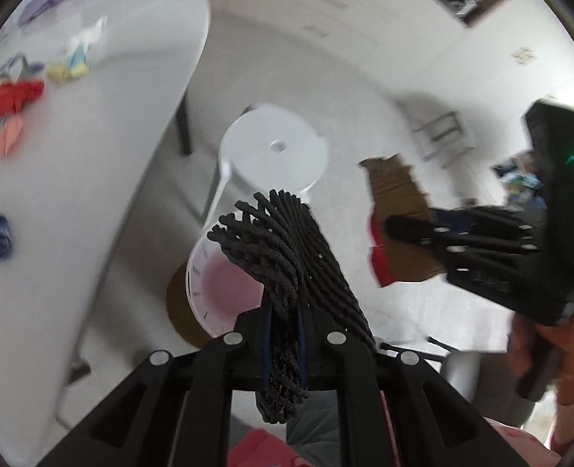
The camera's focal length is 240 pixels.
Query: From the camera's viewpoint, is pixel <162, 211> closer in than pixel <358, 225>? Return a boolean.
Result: True
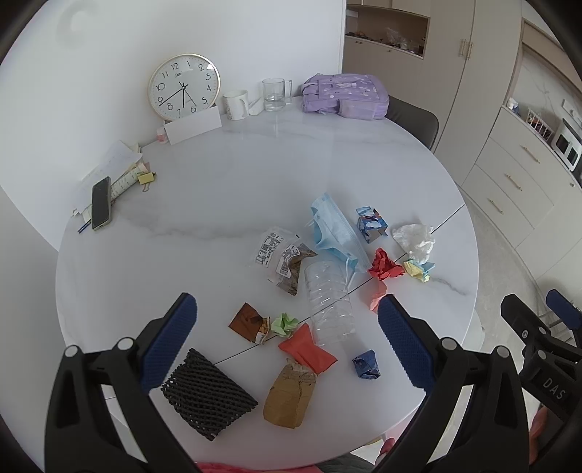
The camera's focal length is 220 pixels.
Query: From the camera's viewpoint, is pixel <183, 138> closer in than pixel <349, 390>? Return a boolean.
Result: False
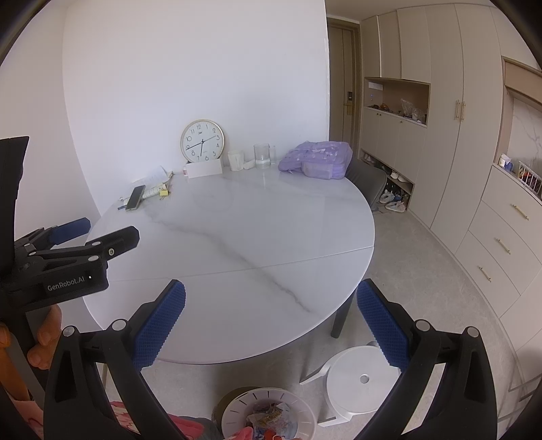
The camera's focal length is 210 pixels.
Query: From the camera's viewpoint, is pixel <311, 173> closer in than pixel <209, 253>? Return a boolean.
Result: False
